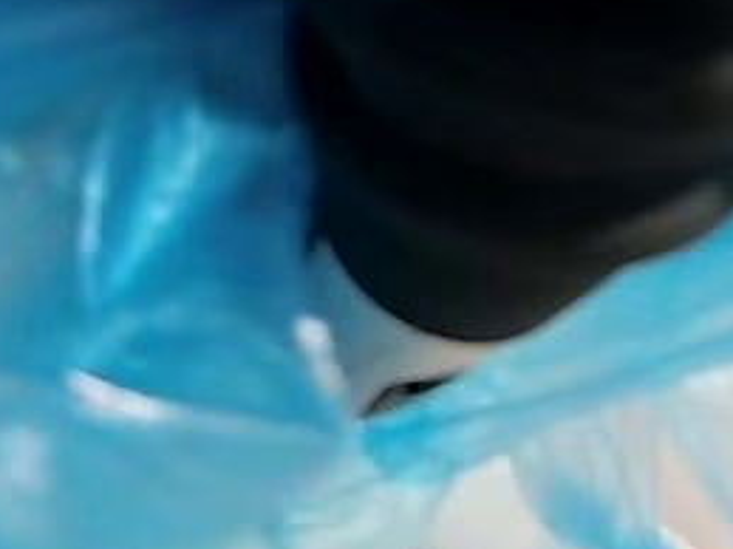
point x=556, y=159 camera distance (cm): 8.4
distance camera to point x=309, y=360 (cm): 11.3
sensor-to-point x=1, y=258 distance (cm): 9.9
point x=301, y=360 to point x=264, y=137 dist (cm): 3.2
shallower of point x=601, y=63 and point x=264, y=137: point x=601, y=63
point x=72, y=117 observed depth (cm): 9.3
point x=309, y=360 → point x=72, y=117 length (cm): 4.4
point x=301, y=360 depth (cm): 11.3
